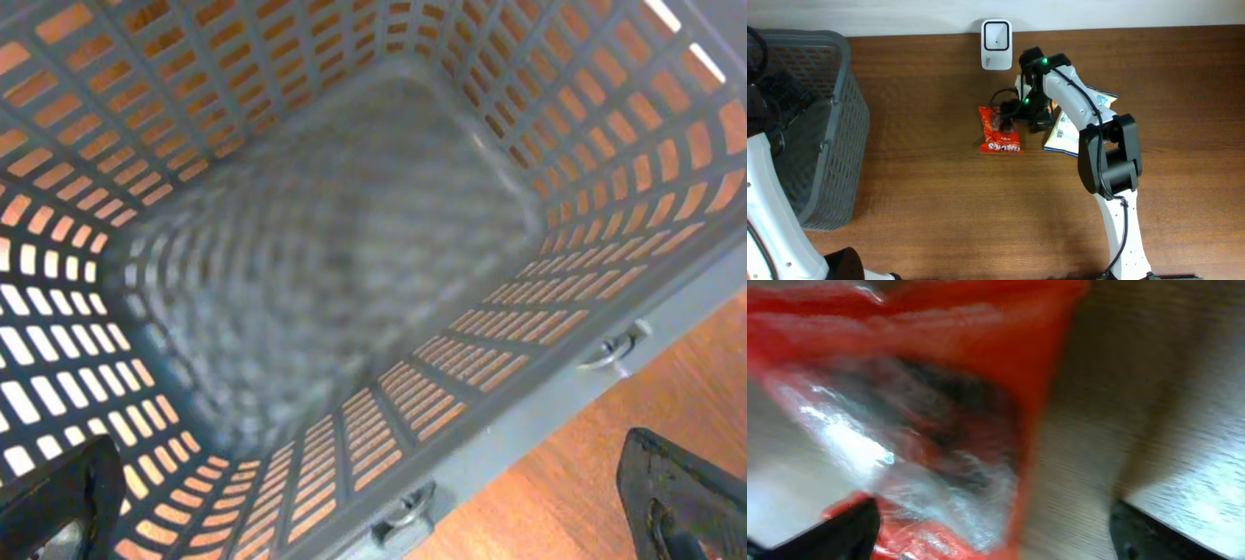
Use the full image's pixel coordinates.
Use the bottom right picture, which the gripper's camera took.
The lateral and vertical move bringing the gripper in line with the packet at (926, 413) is 1.2 inches left and 1.0 inches up.
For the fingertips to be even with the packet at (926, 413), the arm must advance 1.3 inches.
